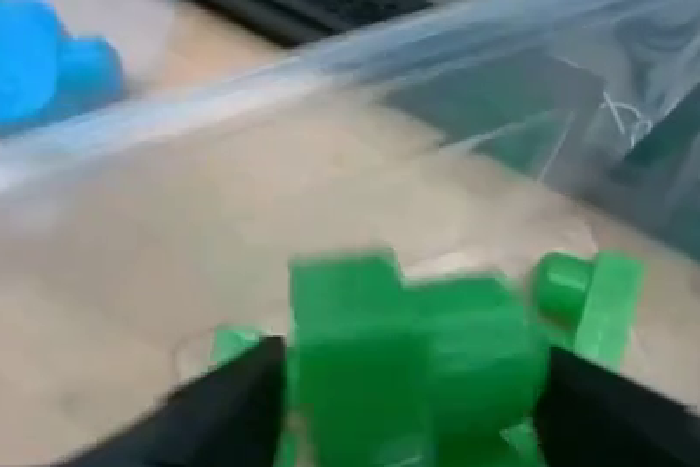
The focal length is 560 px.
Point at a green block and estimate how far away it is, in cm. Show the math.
Pixel: (407, 361)
Endpoints: (296, 410), (532, 410)
Size in pixels = 532 − 296 = 236 px
Physical size ≈ 3.8 cm
Depth = focal length × physical size ÷ size in pixels = 560 × 3.8 ÷ 236 = 9.0 cm
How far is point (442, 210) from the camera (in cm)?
27.3
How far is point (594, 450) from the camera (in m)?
0.077
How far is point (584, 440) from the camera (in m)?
0.080
